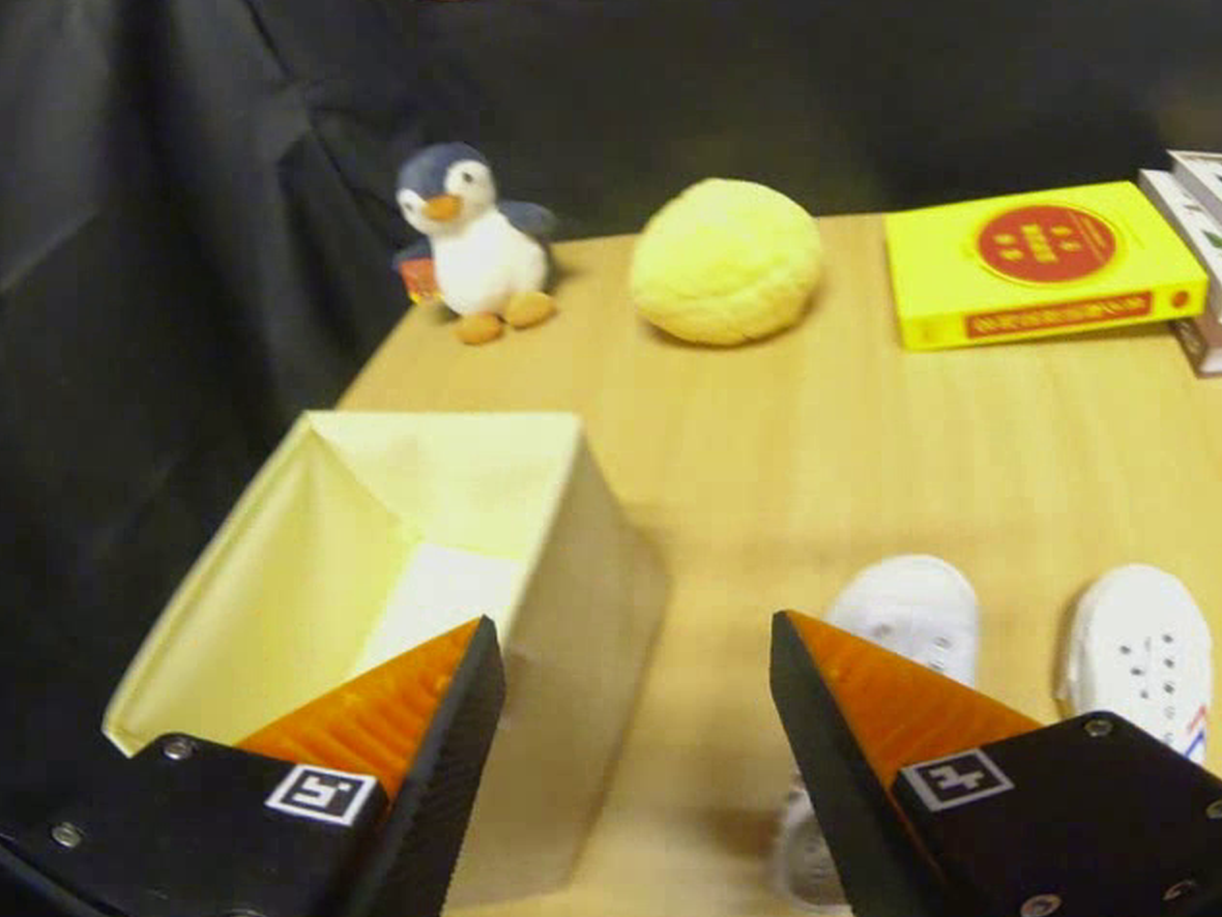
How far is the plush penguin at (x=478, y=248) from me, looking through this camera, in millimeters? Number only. 604
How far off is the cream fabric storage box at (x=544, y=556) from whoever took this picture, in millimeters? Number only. 228
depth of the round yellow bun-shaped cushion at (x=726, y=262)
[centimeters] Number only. 47.1
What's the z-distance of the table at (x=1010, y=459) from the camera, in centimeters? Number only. 35.6
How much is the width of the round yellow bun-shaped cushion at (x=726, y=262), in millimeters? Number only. 156
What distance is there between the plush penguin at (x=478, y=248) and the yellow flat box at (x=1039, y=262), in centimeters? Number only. 50.7
